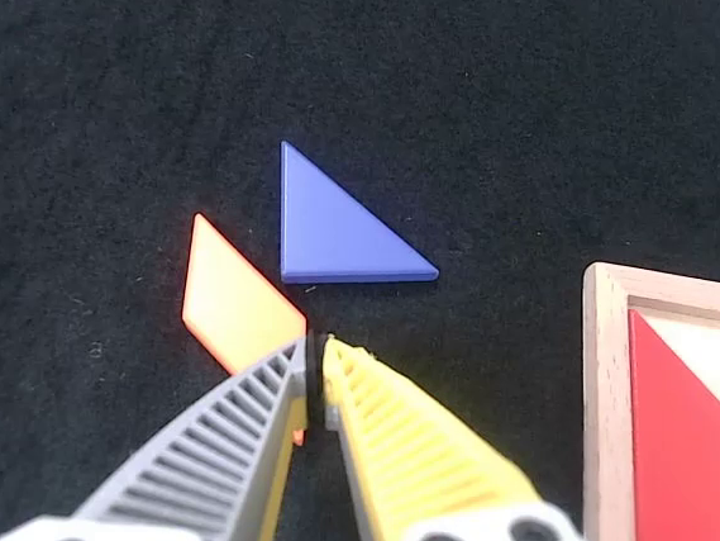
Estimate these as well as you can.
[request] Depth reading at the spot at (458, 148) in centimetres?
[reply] 20.6
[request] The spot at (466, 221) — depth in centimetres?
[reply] 19.6
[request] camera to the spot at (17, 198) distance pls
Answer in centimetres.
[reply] 18.6
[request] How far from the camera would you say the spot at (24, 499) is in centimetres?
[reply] 15.4
